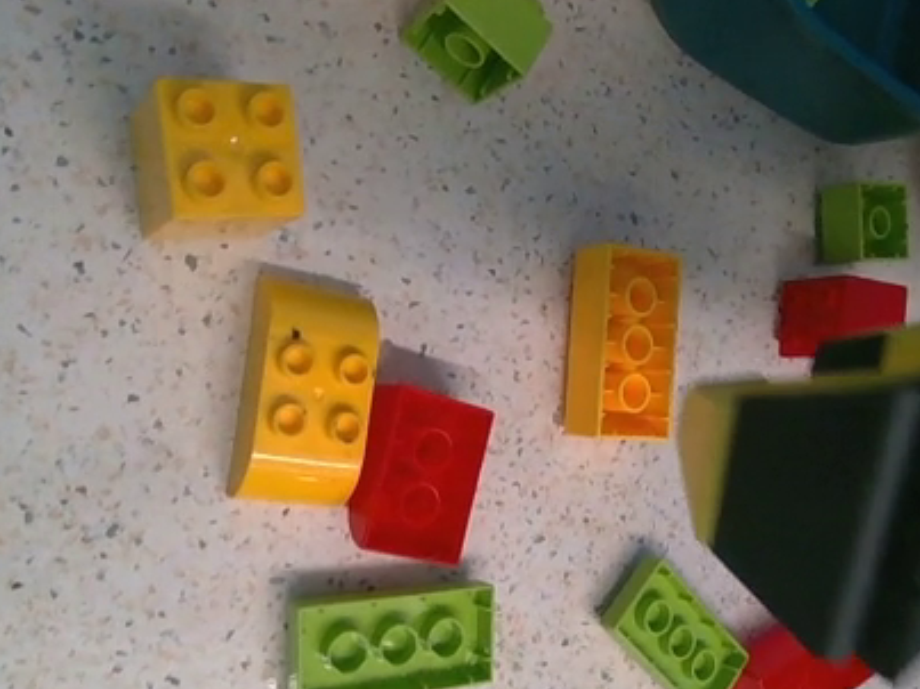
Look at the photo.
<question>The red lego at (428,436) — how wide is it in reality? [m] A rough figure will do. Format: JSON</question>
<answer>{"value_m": 0.03}</answer>
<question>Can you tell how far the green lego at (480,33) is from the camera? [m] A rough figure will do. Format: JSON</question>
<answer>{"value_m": 0.25}</answer>
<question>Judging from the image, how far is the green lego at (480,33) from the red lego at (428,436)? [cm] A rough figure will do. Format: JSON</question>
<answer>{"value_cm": 11}</answer>
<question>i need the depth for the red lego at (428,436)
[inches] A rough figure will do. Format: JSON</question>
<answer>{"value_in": 10}</answer>
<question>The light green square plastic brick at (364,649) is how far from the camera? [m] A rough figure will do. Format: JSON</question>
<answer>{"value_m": 0.26}</answer>
